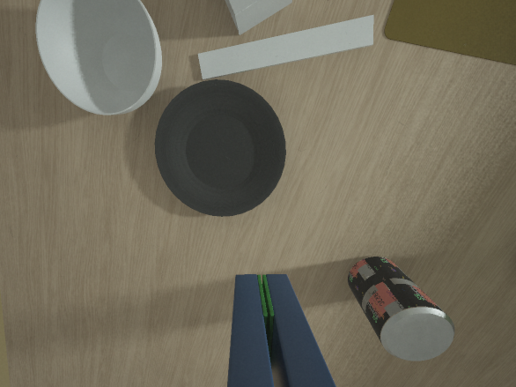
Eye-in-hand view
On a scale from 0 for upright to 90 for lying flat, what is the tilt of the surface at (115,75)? 90°
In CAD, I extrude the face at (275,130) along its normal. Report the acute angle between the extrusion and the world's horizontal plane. 71°
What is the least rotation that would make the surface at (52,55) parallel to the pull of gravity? 12°
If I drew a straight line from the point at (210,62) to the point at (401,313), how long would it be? 357mm
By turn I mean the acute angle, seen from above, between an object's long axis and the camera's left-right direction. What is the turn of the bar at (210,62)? 8°
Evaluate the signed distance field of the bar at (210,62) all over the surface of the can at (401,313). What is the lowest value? 272mm
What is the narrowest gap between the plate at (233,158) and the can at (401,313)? 170mm
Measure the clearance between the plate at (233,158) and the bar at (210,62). 14mm
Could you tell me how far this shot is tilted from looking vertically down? 14°
